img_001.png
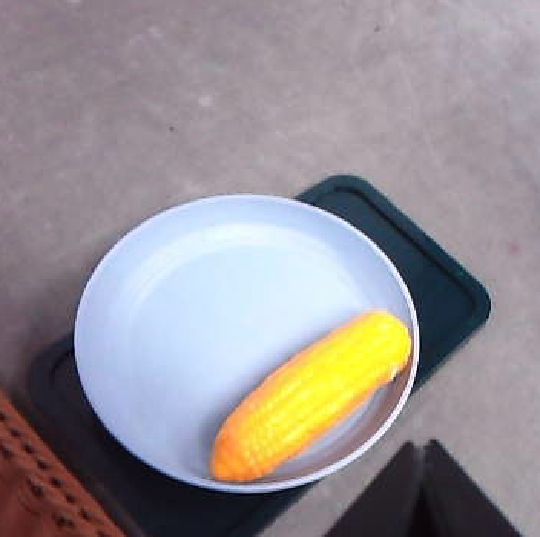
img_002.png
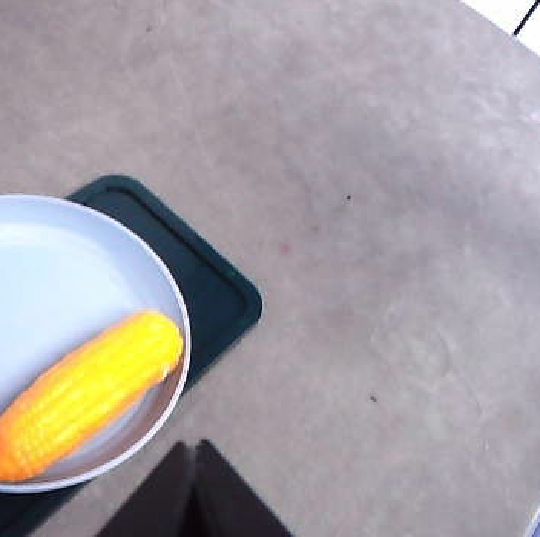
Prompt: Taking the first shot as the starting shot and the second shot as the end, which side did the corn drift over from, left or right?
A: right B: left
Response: A: right

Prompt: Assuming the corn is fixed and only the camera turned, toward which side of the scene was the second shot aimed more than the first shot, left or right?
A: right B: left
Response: A: right

